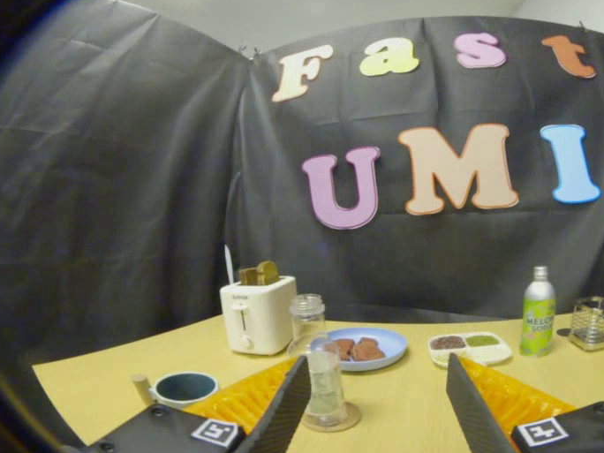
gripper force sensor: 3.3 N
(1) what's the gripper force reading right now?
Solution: the gripper force sensor reads 3.3 N.
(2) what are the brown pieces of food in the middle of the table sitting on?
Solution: a blue plate
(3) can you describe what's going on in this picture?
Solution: a gripper with orange fingers is reaching over a light wooden table set with kitchen things, like a white toaster, a plate of food, a divided dish and a green bottle. behind the table hangs a black sheet with big colorful letters on it.
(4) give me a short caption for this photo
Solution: a robot gripper's view of a tabletop with kitchen items in front of a lettered black backdrop.
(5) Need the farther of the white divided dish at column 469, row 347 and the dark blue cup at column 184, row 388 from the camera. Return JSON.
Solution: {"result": "white divided dish"}
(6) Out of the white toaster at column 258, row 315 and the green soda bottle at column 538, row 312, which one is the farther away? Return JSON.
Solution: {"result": "white toaster"}
